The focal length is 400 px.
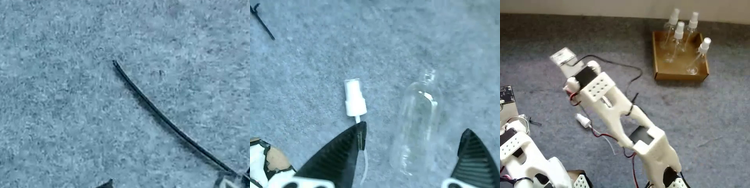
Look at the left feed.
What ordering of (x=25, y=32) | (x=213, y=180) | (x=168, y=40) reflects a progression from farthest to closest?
(x=25, y=32) > (x=168, y=40) > (x=213, y=180)

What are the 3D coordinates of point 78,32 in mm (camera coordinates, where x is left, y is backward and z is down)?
(22, -192, -29)

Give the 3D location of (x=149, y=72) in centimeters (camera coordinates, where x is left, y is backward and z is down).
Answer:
(-1.1, -17.5, -0.9)

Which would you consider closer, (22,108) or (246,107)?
(246,107)

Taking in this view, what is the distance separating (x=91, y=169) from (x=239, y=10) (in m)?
0.09

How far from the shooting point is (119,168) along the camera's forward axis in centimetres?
16.9

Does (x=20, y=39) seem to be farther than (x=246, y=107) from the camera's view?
Yes

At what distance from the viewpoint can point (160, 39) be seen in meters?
0.18

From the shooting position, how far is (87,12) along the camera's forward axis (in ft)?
0.63

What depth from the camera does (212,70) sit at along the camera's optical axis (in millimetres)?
166

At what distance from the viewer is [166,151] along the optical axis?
16.4cm

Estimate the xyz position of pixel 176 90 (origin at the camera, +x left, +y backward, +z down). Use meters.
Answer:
(-0.022, -0.169, -0.001)

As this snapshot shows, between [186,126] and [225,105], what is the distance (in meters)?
0.02

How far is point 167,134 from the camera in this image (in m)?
0.17

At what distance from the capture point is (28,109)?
0.630 ft

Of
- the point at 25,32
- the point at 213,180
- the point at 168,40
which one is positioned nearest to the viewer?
the point at 213,180

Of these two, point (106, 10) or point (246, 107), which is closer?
point (246, 107)

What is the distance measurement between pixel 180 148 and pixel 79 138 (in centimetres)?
4.6

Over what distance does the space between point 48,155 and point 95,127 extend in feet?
0.09

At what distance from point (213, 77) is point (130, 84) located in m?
0.04

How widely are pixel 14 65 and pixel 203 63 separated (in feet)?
0.30

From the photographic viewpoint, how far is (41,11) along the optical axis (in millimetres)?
203

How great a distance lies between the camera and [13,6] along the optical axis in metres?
0.21
